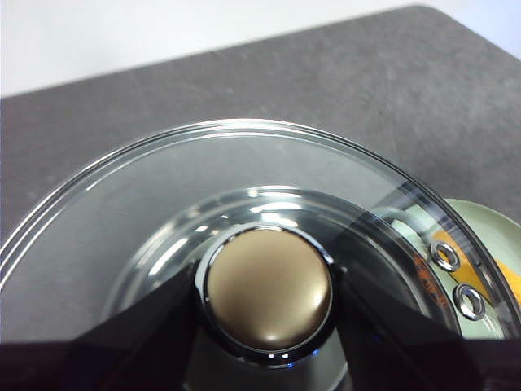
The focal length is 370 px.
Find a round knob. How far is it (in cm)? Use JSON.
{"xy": [269, 283], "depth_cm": 10.3}
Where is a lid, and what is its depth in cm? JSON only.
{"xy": [167, 199], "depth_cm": 18.9}
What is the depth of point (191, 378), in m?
0.11
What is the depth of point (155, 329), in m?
0.09
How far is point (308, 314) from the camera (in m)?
0.10
